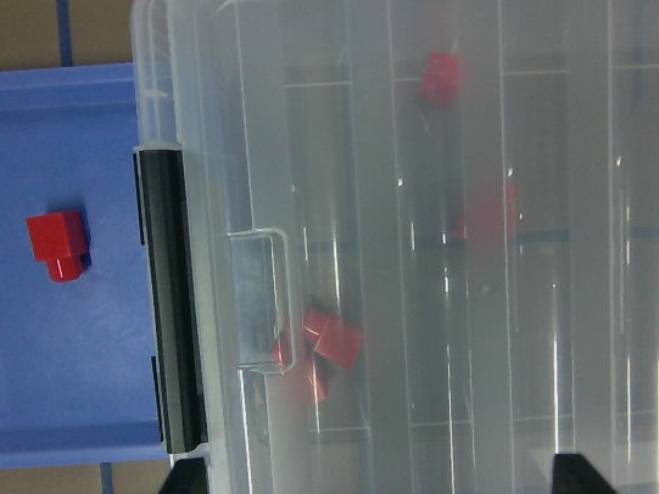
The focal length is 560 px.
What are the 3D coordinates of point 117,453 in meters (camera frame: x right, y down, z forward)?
(-0.184, 0.179, 0.485)

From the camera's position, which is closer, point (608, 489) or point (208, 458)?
point (608, 489)

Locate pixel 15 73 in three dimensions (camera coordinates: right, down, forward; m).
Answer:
(-0.251, -0.138, 0.456)

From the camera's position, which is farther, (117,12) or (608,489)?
(117,12)

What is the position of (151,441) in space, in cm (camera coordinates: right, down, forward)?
(-15.5, 16.9, 48.7)

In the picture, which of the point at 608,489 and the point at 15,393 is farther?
the point at 15,393

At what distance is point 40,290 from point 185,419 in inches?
10.17

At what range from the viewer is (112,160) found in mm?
486

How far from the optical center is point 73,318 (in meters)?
0.50

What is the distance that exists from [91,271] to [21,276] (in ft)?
0.20

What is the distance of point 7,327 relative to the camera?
0.50m

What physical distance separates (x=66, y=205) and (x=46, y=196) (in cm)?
1.8

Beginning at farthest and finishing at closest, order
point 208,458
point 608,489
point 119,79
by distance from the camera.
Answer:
point 119,79 → point 208,458 → point 608,489

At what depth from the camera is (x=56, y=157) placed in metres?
0.48

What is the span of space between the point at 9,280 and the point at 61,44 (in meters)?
0.21

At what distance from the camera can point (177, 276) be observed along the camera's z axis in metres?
0.30

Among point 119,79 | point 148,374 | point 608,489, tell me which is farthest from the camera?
point 148,374

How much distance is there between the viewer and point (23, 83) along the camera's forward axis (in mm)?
455

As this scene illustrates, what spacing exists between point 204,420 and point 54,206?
27.3 centimetres

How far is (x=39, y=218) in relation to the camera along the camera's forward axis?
1.507ft

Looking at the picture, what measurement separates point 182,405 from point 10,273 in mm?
276

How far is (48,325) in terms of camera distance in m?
0.50

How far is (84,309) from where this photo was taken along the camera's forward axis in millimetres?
496
